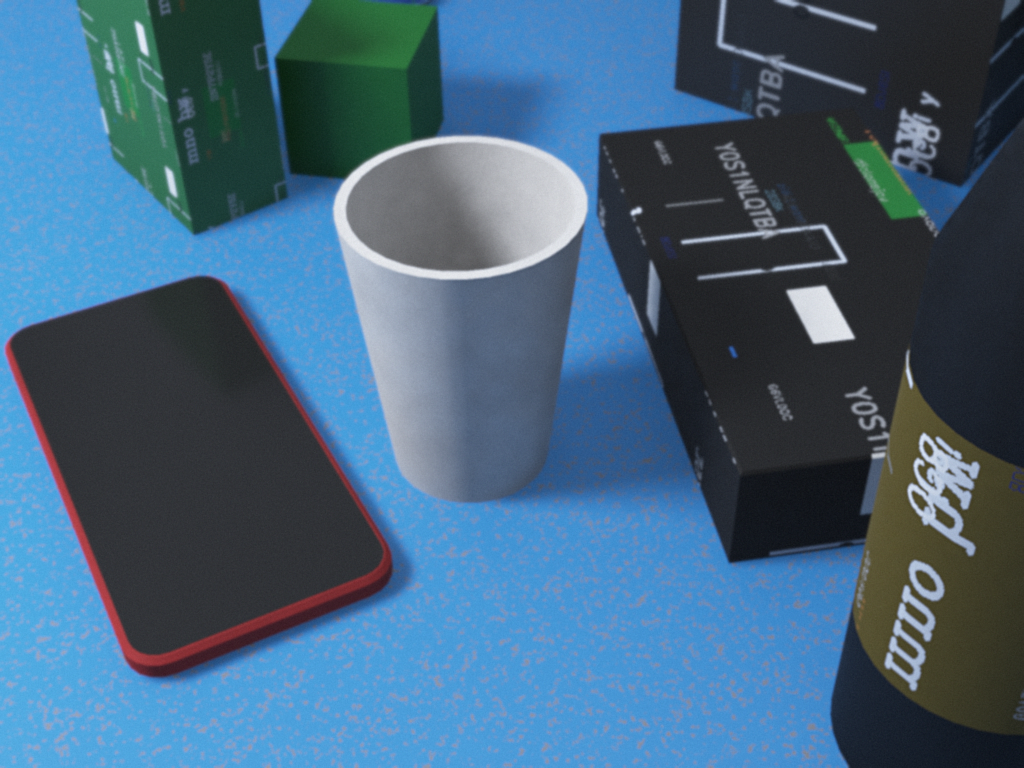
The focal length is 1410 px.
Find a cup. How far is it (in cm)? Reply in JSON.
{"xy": [468, 328], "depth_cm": 35.5}
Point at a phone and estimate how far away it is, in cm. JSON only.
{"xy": [192, 475], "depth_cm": 40.7}
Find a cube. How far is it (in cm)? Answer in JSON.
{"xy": [358, 83], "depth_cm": 50.9}
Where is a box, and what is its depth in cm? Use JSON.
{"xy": [771, 311], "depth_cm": 41.6}
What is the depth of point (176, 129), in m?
0.482
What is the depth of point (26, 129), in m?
0.569
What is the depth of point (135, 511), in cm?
39.6
